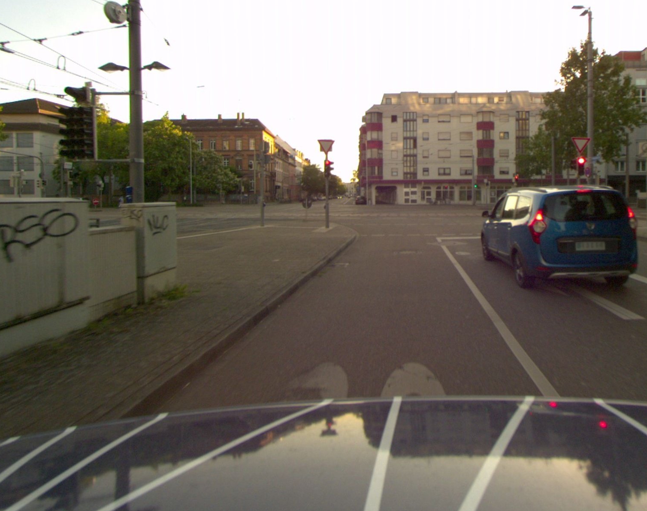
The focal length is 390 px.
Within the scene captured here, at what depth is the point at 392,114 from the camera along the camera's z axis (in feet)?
189

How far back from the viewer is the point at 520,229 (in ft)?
19.0

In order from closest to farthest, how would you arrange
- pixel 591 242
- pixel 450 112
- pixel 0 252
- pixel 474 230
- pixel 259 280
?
pixel 0 252 → pixel 591 242 → pixel 259 280 → pixel 474 230 → pixel 450 112

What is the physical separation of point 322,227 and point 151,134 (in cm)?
4780

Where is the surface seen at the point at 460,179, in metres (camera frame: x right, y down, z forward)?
(21.28, -11.40, 56.18)

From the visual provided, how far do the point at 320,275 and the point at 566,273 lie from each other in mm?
5158

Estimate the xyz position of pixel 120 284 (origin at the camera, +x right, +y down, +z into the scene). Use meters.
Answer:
(-2.43, 0.32, 5.57)

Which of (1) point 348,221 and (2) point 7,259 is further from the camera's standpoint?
(1) point 348,221

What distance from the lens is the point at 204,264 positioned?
10097 mm

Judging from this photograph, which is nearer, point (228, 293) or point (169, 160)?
point (228, 293)

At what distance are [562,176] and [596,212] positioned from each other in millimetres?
59608

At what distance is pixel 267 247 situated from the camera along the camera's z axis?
1272cm

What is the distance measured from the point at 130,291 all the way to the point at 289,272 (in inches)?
138

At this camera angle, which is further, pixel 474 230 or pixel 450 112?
pixel 450 112

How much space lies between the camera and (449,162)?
187ft

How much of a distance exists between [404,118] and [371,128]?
223 inches

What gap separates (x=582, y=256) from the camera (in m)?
5.05

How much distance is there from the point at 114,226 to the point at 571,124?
35.5 meters

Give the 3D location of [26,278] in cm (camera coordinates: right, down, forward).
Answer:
(-261, 16, 422)

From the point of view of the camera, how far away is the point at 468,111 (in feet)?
181

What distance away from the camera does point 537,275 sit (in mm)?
5330

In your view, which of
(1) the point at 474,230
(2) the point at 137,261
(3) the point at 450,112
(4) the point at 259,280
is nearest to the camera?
(2) the point at 137,261

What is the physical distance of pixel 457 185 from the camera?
5731 cm
